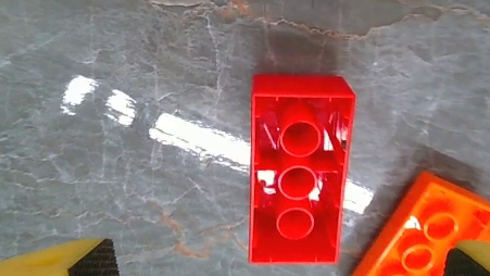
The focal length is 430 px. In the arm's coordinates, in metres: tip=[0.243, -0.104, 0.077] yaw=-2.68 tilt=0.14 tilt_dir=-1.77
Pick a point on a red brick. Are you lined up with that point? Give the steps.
Red brick: at (300, 168)
Where the gripper would land: (268, 160)
Offset right in the image ≈ 0.010 m
Offset up in the image ≈ -0.005 m
Image right, in the arm's axes = (cos(yaw), sin(yaw)) = (cos(-2.68), sin(-2.68)) = (-0.895, -0.445)
Image up, in the arm's axes = (-sin(yaw), cos(yaw)) = (0.445, -0.895)
Move = offset right × image right + offset up × image up = 0.010 × (-0.895, -0.445) + (-0.005) × (0.445, -0.895) = (-0.011, 0.000) m
New position = tip + move = (0.243, -0.104) + (-0.011, 0.000) = (0.232, -0.104) m
Distance to move = √((-0.011)² + 0.000²) = 0.011 m
Lined up (within 0.02 m)? 0.011 < 0.02, so yes
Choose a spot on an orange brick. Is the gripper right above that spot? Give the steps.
Orange brick: at (422, 248)
Where the gripper would land: (268, 160)
Offset right in the image ≈ 0.057 m
Offset up in the image ≈ -0.044 m
Image right, in the arm's axes = (cos(yaw), sin(yaw)) = (cos(-2.68), sin(-2.68)) = (-0.895, -0.445)
Image up, in the arm's axes = (-sin(yaw), cos(yaw)) = (0.445, -0.895)
Move = offset right × image right + offset up × image up = 0.057 × (-0.895, -0.445) + (-0.044) × (0.445, -0.895) = (-0.071, 0.014) m
New position = tip + move = (0.243, -0.104) + (-0.071, 0.014) = (0.172, -0.090) m
Distance to move = √((-0.071)² + 0.014²) = 0.072 m
Lined up (within 0.02 m)? 0.072 ≥ 0.02, so no
